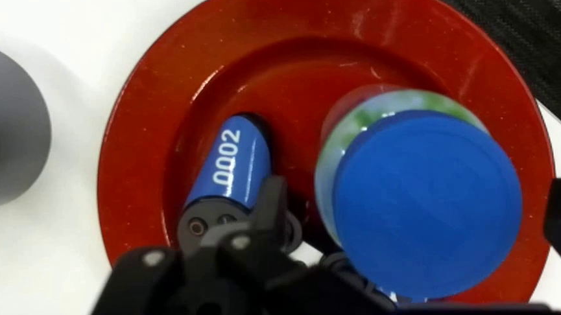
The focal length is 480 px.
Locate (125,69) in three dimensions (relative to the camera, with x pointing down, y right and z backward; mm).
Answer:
(-52, -91, -292)

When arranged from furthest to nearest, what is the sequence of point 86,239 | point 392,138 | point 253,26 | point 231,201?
point 86,239
point 253,26
point 231,201
point 392,138

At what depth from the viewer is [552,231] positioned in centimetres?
14.8

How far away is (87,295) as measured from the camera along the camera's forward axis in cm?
32.2

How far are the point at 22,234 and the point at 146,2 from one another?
0.166 meters

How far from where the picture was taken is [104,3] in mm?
286

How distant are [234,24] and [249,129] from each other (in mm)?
59

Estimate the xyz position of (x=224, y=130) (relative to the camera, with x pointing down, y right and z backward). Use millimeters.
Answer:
(-15, -29, -258)

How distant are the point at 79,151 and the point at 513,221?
25.5cm

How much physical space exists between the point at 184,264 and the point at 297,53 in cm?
18.0

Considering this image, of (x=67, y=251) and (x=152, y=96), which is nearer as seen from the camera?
(x=152, y=96)

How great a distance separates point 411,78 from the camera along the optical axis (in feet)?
0.852

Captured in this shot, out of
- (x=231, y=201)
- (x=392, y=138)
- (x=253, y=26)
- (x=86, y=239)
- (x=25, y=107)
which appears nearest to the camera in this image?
(x=392, y=138)

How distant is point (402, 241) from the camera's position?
0.144 m

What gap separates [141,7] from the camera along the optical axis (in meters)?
0.284

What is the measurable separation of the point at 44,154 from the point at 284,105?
0.148m

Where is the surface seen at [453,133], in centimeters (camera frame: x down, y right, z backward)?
(-0.7, 5.1, -13.6)

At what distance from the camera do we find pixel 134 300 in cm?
9.7

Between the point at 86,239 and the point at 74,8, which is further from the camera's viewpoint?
the point at 86,239

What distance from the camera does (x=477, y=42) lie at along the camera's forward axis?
0.784 feet

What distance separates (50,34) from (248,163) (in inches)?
5.87

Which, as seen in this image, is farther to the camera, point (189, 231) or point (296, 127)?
point (296, 127)

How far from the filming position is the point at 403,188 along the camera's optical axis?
0.464 ft
